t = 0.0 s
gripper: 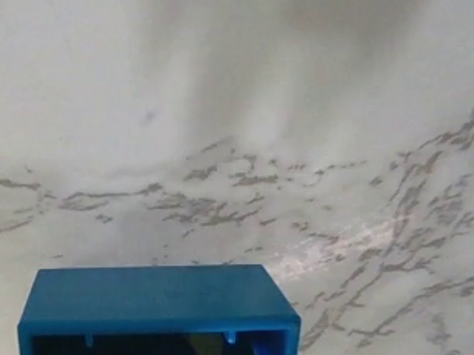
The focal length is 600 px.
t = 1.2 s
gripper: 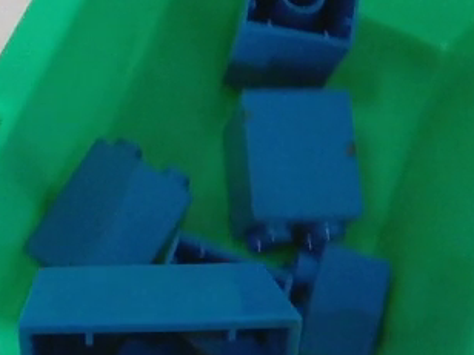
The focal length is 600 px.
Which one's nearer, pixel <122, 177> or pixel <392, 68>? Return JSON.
{"estimate": "pixel <122, 177>"}

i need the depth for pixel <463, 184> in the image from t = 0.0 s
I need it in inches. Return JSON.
{"estimate_in": 4.7}

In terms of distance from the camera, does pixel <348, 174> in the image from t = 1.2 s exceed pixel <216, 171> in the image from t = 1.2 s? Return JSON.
{"estimate": false}

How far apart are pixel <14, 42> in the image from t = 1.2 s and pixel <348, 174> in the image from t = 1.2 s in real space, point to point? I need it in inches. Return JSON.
{"estimate_in": 3.8}

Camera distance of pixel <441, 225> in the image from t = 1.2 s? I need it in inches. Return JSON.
{"estimate_in": 6.4}

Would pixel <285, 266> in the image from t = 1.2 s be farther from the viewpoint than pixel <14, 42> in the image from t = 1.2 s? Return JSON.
{"estimate": true}

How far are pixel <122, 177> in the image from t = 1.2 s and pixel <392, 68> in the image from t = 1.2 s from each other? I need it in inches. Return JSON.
{"estimate_in": 4.4}

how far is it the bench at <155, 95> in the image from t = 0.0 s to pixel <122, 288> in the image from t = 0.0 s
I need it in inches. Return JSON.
{"estimate_in": 1.5}

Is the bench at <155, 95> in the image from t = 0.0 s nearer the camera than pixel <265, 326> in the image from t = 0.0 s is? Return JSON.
{"estimate": false}

